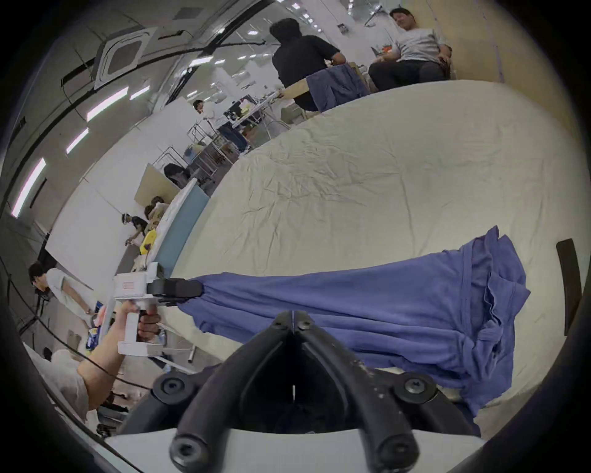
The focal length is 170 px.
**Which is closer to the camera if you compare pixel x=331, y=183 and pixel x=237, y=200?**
pixel x=331, y=183

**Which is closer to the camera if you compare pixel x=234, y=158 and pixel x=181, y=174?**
pixel x=181, y=174

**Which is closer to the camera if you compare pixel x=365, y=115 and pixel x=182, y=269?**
pixel x=365, y=115

